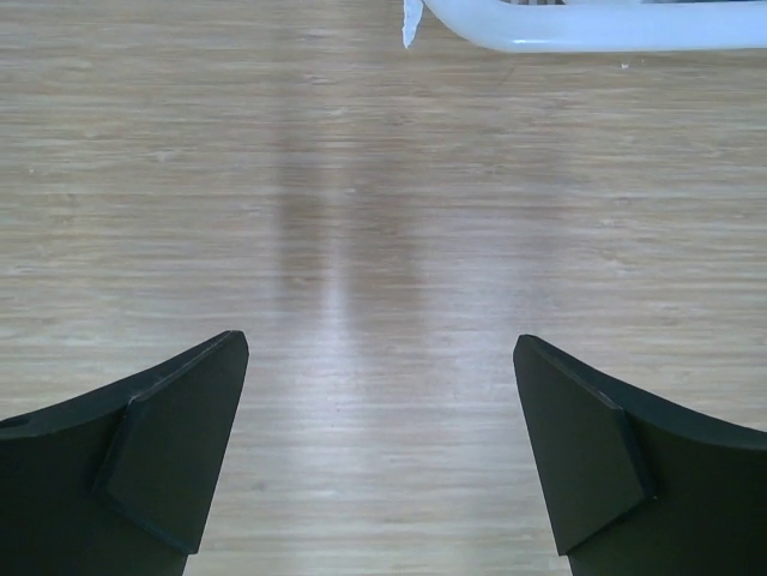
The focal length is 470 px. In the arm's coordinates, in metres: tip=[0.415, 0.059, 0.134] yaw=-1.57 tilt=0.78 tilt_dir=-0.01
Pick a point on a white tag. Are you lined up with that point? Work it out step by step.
White tag: pixel (411, 18)
Where the gripper would land if lowered straight down: (378, 299)
Gap right in the picture ≈ 0.016 m
Gap up in the picture ≈ 0.149 m
Picture right, in the arm's axes = (cos(yaw), sin(yaw)) = (cos(-1.57), sin(-1.57)) = (0.001, -1.000)
Picture up, in the arm's axes = (-sin(yaw), cos(yaw)) = (1.000, 0.001)
Move = gap right × picture right + gap up × picture up = 0.016 × (0.001, -1.000) + 0.149 × (1.000, 0.001) = (0.149, -0.016) m
New position = tip + move = (0.415, 0.059) + (0.149, -0.016) = (0.564, 0.043) m
Length of the move = √(0.149² + (-0.016)²) = 0.150 m
Lined up (within 0.02 m)? 0.150 ≥ 0.02, so no
